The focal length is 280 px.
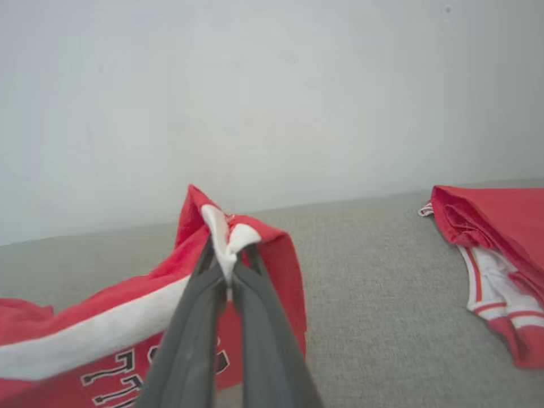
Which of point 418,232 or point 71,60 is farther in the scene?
point 71,60

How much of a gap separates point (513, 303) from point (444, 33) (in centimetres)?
42.3

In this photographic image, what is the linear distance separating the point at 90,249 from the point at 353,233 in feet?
1.230

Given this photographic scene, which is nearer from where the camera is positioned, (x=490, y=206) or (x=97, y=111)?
(x=490, y=206)

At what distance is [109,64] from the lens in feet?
1.591

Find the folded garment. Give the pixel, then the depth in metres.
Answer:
[529,249], 0.213 metres

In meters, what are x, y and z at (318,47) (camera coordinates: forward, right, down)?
(0.467, 0.071, -0.248)

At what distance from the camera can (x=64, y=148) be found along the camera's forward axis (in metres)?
0.557

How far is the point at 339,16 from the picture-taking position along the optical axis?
1.468 feet

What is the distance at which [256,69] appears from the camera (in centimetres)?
48.3

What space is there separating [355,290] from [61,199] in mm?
697

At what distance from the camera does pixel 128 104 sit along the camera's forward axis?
0.514 meters

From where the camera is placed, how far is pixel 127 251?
362 millimetres

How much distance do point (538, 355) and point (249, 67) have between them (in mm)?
491

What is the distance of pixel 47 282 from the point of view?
32.4 cm

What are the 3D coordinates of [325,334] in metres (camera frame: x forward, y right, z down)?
(0.207, 0.040, 0.099)

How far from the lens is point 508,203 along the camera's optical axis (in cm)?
27.5

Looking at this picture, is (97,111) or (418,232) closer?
(418,232)
